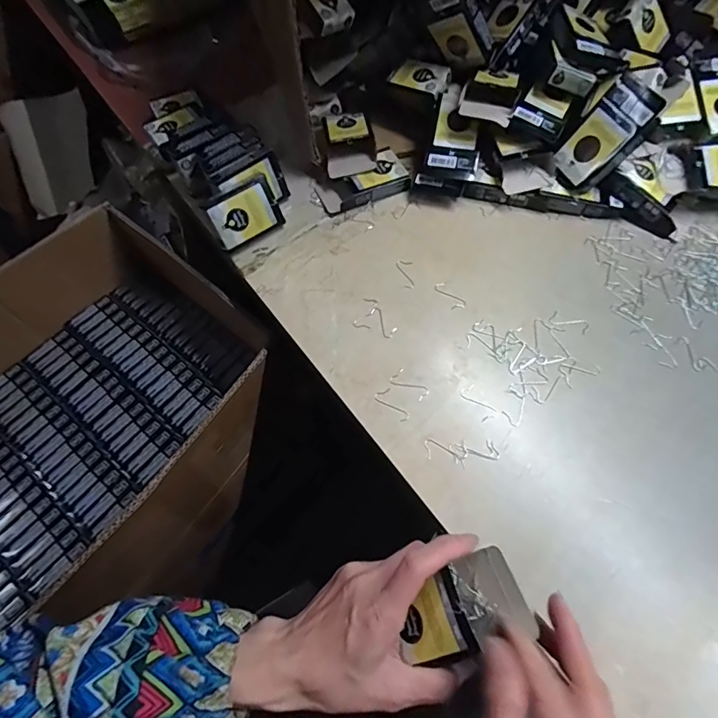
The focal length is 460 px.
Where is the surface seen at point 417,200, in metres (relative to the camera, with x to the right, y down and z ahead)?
(0.067, -0.182, 0.519)

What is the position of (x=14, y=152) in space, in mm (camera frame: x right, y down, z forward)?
(-793, -476, 1049)

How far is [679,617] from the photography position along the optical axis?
1.044 ft

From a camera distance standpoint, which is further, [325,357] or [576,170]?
[576,170]

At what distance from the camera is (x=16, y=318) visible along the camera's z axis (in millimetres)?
621

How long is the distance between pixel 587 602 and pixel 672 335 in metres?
0.252

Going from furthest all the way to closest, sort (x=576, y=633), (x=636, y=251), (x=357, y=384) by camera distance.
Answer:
(x=636, y=251), (x=357, y=384), (x=576, y=633)

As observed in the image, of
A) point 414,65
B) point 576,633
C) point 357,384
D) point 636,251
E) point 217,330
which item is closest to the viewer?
point 576,633

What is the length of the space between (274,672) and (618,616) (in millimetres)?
239

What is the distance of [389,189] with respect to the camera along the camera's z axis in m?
0.513

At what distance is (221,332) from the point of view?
0.632 m

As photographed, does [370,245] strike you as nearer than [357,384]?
No

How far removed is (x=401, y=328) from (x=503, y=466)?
6.12 inches

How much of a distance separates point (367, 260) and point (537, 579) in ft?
1.070

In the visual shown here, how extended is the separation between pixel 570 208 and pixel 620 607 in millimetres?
377

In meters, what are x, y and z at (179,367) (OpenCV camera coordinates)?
(-0.245, 0.011, 0.624)

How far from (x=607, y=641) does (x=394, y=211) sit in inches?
16.97

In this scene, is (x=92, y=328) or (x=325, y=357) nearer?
(x=325, y=357)

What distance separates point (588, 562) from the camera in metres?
0.340

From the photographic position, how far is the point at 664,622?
31.8 centimetres

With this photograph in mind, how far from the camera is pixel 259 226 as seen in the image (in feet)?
1.600

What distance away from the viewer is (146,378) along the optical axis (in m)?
0.616

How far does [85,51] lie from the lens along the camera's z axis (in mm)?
730
